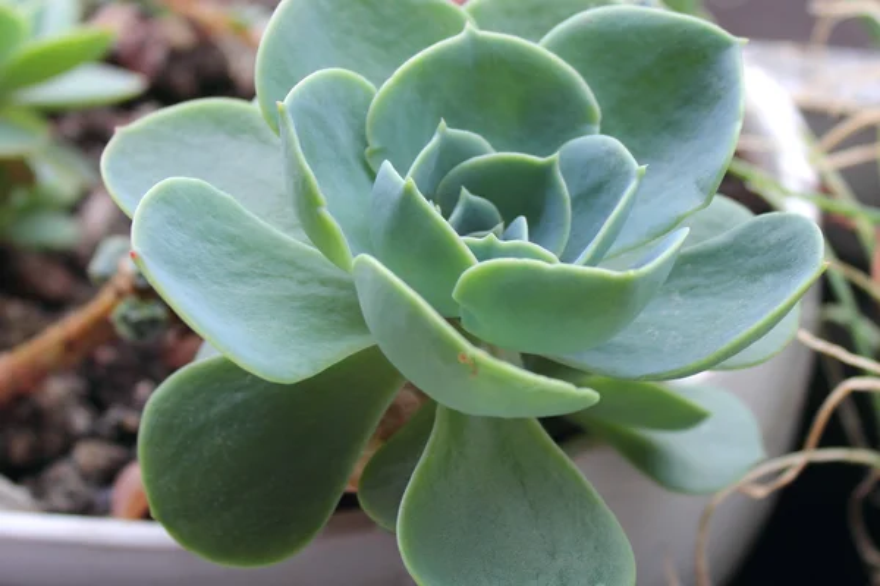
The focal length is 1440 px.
Relative to the camera, the small inner leaf near (453, 355) sits at a depth of 180 millimeters.
The vector from the small inner leaf near (453, 355) to the thick fleshy leaf near (715, 301) has a length of 51 millimeters.
The distance from the camera to the thick fleshy leaf near (715, 301) is 213 millimeters.
